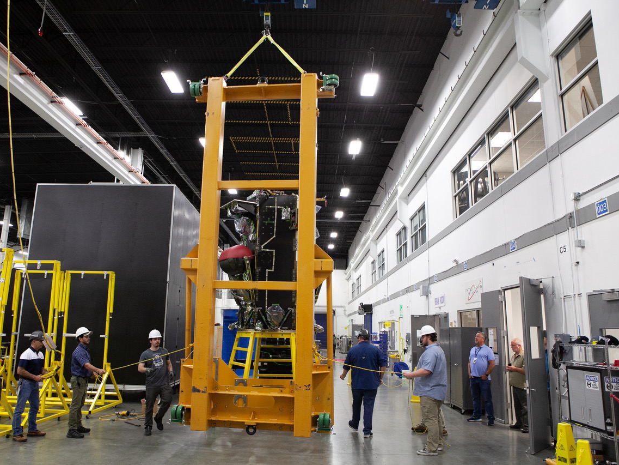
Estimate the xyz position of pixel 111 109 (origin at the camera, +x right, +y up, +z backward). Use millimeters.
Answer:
(-6605, 4097, -14492)

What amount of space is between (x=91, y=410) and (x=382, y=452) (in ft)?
17.5

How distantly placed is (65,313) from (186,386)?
5366mm

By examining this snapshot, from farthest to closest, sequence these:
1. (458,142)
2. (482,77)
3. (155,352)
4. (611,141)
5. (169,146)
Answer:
(169,146), (458,142), (482,77), (155,352), (611,141)

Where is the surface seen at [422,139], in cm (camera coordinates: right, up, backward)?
(341, 281, -1345)

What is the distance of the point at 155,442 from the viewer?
639cm

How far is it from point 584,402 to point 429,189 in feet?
31.1

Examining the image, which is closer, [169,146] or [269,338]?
[269,338]

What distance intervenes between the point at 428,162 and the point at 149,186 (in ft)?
27.2

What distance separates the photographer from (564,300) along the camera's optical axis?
21.4ft

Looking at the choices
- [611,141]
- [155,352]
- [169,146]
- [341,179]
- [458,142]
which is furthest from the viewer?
[341,179]

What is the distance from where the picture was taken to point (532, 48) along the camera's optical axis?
7.23 meters

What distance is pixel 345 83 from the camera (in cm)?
1322

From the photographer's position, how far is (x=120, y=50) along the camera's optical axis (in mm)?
11615

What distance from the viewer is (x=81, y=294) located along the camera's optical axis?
377 inches

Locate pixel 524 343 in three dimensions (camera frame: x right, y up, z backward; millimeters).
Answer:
(3060, -1576, -6406)

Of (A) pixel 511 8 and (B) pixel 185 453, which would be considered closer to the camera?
(B) pixel 185 453

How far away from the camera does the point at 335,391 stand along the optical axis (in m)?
12.9

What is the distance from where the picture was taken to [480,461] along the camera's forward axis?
5917mm

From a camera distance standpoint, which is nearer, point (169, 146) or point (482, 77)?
point (482, 77)

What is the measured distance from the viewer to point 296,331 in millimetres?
4272

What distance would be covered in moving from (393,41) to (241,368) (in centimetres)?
880

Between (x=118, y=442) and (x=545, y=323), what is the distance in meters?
6.77
